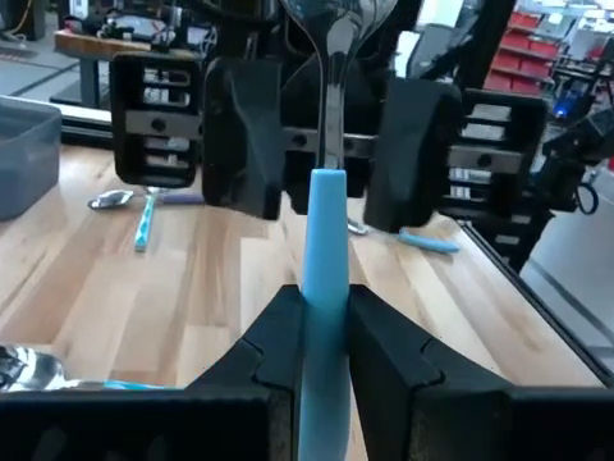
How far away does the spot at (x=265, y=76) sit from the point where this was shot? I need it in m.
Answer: 0.151 metres.
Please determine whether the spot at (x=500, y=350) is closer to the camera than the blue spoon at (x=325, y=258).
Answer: No.
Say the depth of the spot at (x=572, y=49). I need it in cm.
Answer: 436.8 centimetres.
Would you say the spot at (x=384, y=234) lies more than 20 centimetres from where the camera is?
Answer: Yes.
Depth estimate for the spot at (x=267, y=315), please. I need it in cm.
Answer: 8.4 centimetres.
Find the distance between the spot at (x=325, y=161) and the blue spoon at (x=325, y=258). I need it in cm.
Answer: 3.5 centimetres.
